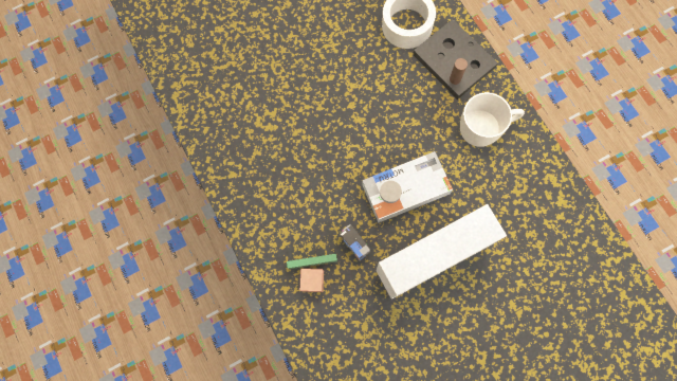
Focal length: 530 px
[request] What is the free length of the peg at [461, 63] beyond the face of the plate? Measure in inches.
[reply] about 2.5 inches
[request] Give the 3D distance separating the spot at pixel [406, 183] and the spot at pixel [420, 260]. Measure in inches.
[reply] about 7.4 inches
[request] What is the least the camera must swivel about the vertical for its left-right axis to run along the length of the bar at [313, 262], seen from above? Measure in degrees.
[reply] about 9 degrees
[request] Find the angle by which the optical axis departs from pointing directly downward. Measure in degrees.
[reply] about 14 degrees
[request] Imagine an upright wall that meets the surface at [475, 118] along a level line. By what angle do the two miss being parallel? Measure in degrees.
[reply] about 89 degrees
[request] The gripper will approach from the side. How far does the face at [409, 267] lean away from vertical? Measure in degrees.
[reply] about 90 degrees
